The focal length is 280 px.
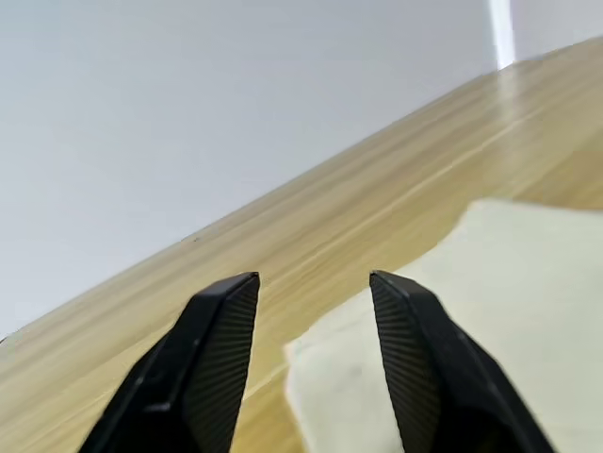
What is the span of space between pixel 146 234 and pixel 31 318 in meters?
0.232

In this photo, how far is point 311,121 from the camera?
1.884ft

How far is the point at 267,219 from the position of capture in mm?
477

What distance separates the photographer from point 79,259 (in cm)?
48.2

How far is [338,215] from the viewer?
37.3cm

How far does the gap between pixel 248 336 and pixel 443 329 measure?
5.5 cm

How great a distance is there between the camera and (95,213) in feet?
1.557

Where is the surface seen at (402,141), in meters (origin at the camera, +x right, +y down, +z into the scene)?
(0.183, -0.193, 0.535)

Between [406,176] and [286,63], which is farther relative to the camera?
[286,63]

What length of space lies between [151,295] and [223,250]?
0.382ft

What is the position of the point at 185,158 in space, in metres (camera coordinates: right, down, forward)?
(-0.212, -0.152, 0.505)

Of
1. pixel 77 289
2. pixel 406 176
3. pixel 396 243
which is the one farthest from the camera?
pixel 77 289

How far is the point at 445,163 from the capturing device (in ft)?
1.246

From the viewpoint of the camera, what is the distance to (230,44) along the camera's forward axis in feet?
1.571

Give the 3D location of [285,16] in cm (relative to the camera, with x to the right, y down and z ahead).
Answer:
(-3.3, -39.6, 49.7)

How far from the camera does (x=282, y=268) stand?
12.26 inches

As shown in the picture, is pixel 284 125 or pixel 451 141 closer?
pixel 451 141

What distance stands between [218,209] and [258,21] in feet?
1.087

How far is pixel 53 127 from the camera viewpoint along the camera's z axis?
42.1 centimetres

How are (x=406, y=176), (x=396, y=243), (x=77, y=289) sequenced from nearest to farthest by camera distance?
(x=396, y=243)
(x=406, y=176)
(x=77, y=289)

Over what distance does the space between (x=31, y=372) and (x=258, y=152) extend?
46.1 cm

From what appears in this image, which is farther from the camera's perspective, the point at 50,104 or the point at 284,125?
the point at 284,125

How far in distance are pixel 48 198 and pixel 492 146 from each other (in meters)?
0.645
